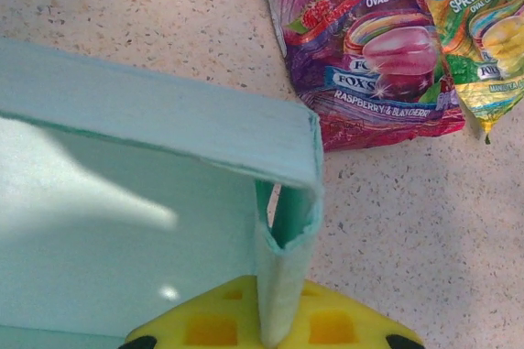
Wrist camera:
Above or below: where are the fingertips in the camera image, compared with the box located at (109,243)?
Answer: Below
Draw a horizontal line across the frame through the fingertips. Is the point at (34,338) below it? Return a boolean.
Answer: True
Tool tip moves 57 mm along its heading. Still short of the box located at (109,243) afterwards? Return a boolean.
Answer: False
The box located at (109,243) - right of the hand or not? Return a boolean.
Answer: False
